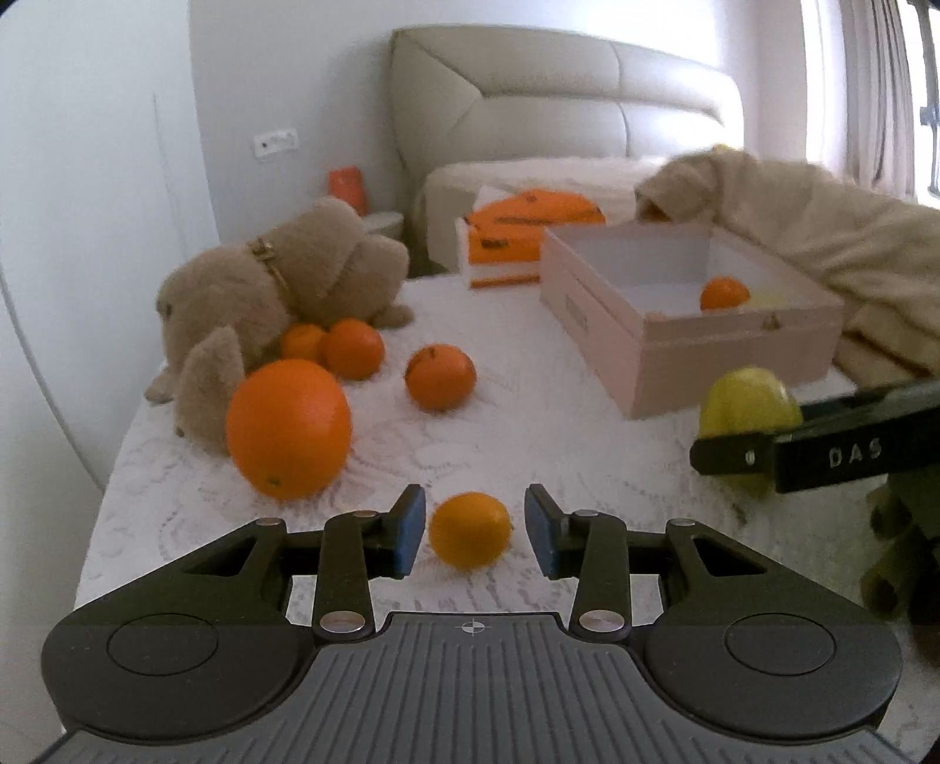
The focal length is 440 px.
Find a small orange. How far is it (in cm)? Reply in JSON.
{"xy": [471, 529], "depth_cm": 16.4}
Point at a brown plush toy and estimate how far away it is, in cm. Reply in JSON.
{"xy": [227, 306], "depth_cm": 27.3}
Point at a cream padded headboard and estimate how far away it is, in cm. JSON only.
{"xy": [474, 94], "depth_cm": 130.2}
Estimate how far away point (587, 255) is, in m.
0.395
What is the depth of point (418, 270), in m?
1.618
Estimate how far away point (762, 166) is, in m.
0.356
